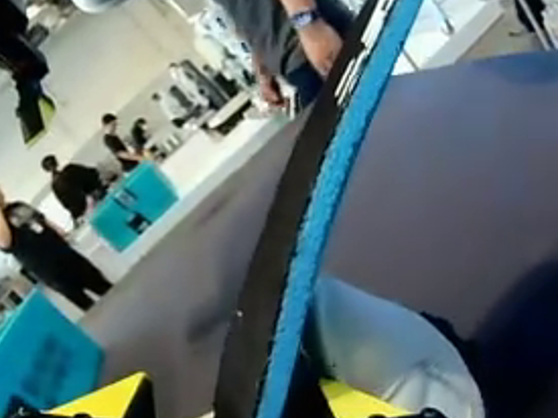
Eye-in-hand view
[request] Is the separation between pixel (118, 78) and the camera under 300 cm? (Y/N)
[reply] N
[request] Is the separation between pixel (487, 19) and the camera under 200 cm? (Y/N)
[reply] N
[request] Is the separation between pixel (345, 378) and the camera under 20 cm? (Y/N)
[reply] Y
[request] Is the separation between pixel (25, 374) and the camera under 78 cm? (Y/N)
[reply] Y
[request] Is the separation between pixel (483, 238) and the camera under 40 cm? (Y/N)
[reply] Y
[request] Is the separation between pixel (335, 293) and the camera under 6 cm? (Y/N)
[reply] N
